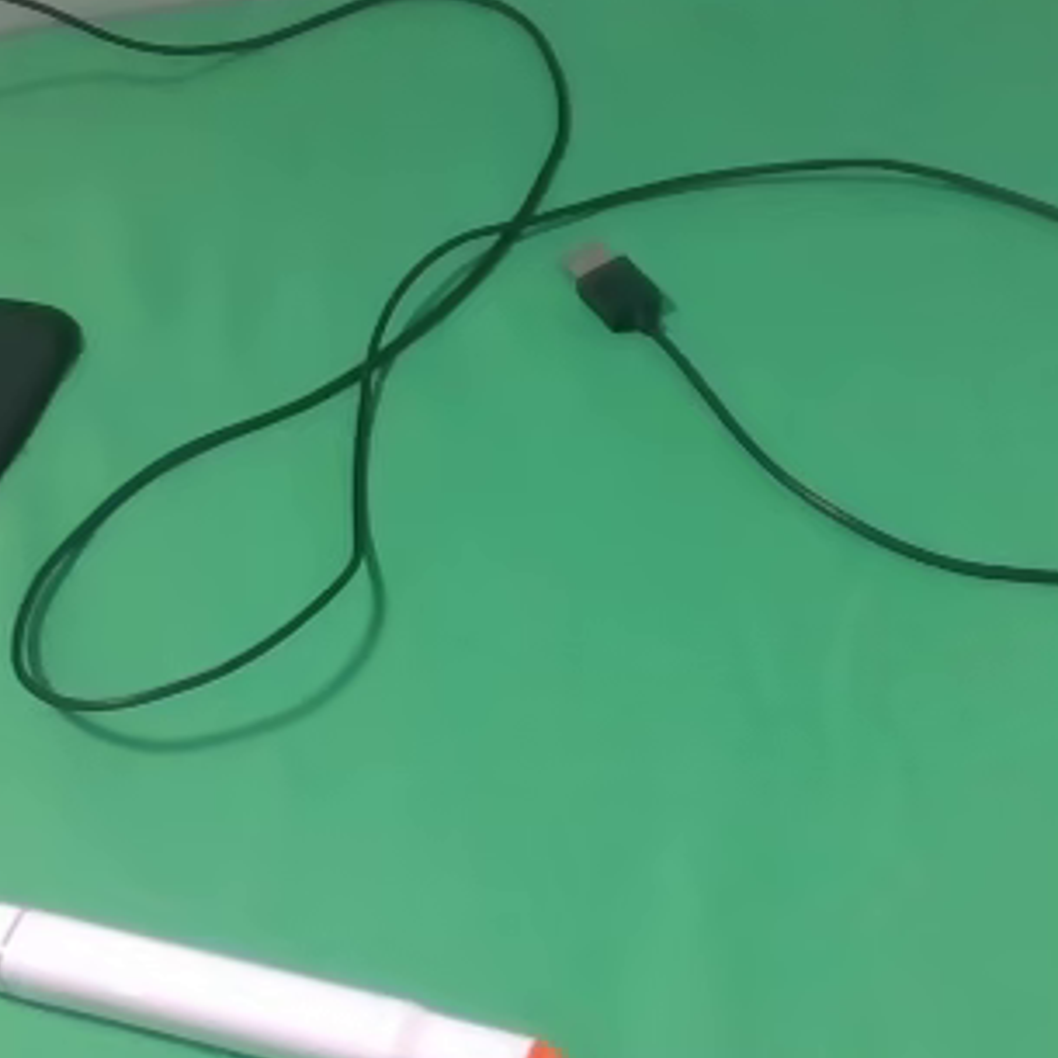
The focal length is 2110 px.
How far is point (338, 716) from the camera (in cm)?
47.8
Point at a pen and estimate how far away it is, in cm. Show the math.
Position in the image: (202, 1000)
Edge pixels: (204, 1046), (227, 955)
Apparent size = √((227 − 204)² + (1046 − 955)²) = 94 px
Physical size ≈ 1.8 cm
Distance from the camera = focal length × physical size / apparent size = 2110 × 1.8 / 94 = 40.4 cm
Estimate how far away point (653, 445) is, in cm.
52.8
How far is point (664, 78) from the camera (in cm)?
64.0
